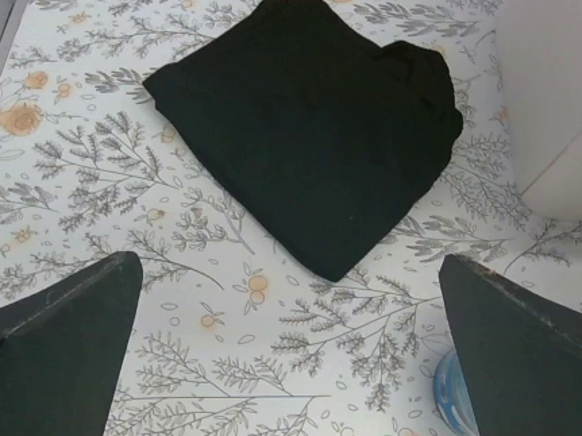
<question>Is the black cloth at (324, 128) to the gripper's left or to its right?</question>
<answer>It's right for the black cloth at (324, 128).</answer>
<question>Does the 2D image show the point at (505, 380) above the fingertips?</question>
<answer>No.</answer>
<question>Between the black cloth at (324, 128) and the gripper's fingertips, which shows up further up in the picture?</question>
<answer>In the picture, the black cloth at (324, 128) appears further up.</answer>
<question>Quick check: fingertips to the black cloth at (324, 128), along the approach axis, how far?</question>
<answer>Still 21.5 cm.</answer>
